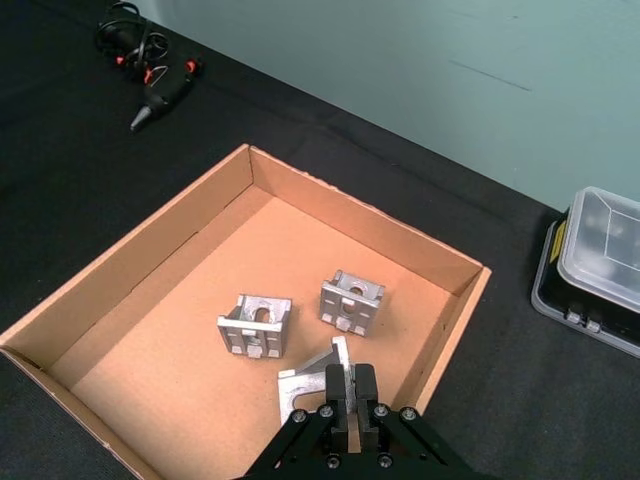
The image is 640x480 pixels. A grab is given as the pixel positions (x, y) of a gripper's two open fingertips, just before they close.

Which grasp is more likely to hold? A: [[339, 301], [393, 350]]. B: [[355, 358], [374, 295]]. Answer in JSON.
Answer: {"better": "B", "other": "finger_hits_object"}

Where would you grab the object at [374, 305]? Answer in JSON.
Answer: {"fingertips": [[309, 305], [380, 332]]}

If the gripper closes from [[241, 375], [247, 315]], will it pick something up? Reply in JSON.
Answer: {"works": true}

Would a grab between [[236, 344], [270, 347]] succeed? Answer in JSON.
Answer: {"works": false, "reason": "too_narrow"}

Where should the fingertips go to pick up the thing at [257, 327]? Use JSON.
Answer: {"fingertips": [[209, 346], [297, 345]]}

